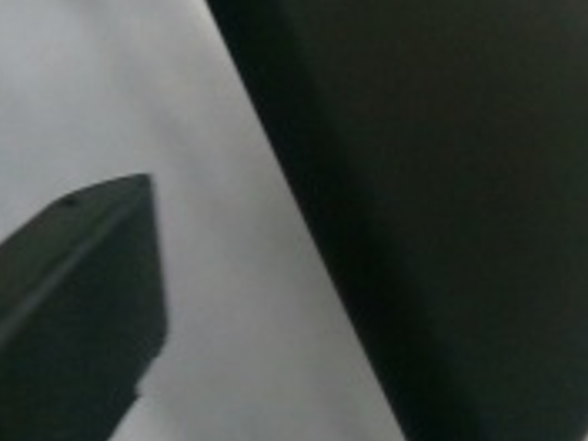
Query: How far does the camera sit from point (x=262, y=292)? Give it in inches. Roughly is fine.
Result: 8 in
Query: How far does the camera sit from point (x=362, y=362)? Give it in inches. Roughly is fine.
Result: 7 in
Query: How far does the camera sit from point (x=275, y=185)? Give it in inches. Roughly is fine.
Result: 8 in
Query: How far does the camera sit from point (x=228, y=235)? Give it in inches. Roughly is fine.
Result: 8 in
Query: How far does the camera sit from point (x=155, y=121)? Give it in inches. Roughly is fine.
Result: 9 in
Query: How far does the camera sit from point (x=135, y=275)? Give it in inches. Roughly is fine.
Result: 4 in
